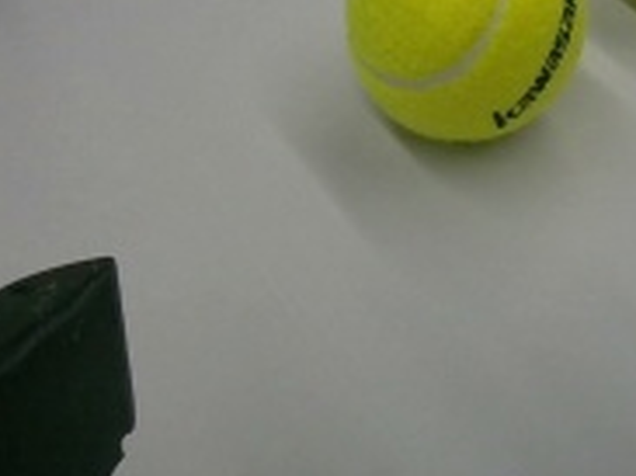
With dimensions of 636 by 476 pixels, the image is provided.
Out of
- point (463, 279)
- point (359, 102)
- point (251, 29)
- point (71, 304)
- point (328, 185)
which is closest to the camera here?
point (71, 304)

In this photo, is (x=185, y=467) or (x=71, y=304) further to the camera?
(x=185, y=467)

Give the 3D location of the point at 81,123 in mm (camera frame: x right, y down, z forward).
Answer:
(-69, -34, 237)

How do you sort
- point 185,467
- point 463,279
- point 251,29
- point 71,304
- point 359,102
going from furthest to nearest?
point 251,29
point 359,102
point 463,279
point 185,467
point 71,304

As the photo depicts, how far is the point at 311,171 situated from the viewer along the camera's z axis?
0.219 metres

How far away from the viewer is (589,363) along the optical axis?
17.5 centimetres

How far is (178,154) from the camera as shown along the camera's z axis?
226 millimetres

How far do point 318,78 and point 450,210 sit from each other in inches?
2.63

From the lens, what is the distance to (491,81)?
0.603ft

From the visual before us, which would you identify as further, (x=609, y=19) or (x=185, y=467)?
(x=609, y=19)

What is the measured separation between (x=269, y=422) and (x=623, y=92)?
0.498 ft

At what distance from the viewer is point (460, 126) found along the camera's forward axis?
19.8cm

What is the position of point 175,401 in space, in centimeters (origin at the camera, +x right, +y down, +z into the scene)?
(-3.2, 3.7, 17.9)

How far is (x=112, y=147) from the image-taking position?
0.230m

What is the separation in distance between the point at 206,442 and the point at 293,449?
1.9 centimetres

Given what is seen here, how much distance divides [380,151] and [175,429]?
9.7 centimetres

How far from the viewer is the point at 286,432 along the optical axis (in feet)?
0.564

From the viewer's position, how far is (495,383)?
0.175 meters

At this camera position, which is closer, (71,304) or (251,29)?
(71,304)

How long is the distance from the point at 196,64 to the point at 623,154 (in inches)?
5.41

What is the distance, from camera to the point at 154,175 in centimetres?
22.2

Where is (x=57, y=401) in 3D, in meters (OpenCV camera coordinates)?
(-0.024, 0.015, 0.075)

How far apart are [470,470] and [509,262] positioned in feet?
0.190
